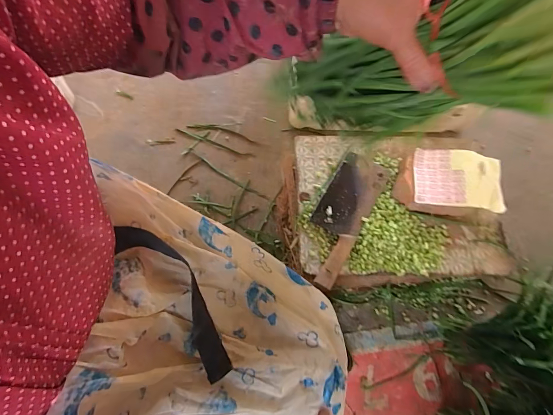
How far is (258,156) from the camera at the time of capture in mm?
1035

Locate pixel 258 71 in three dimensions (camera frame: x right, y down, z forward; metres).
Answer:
(-0.062, -0.465, 1.121)

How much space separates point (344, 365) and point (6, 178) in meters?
0.414

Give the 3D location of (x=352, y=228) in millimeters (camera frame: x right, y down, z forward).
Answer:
(150, 43, 651)

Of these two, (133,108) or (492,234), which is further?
(133,108)

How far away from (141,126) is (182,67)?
0.802 meters

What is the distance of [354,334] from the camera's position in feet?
2.806

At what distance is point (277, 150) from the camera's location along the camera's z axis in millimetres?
1045

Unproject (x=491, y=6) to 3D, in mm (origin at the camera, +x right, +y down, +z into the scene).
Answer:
(137, -128, 215)

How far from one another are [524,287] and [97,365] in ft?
2.446

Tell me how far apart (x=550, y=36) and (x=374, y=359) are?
81.5 centimetres

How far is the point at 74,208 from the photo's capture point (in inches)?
7.98

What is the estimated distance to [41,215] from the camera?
7.39 inches

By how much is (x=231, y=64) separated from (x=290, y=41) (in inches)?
2.79

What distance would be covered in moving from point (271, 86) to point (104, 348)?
996 millimetres

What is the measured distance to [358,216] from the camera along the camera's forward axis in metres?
0.662

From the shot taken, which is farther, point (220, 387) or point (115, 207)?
point (220, 387)

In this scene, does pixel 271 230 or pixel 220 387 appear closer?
pixel 220 387

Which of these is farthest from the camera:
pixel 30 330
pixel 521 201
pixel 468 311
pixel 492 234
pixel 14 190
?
pixel 521 201

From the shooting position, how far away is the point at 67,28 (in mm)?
205

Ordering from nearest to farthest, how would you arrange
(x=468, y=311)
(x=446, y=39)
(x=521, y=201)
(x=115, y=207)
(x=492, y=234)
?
(x=446, y=39), (x=115, y=207), (x=492, y=234), (x=468, y=311), (x=521, y=201)

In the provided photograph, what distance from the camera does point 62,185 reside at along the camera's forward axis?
18.5cm

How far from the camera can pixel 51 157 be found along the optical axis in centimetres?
17.0
